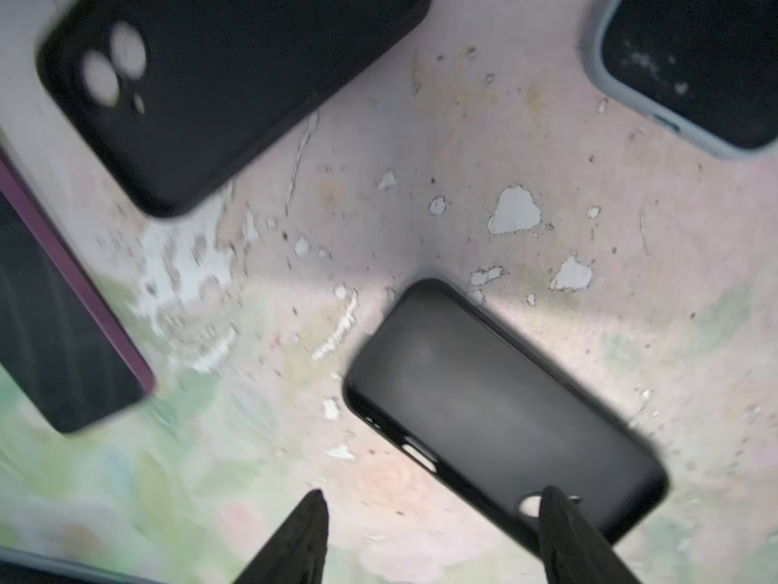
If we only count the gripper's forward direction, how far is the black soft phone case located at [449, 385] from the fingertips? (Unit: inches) around 2.8 inches
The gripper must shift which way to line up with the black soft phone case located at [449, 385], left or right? right
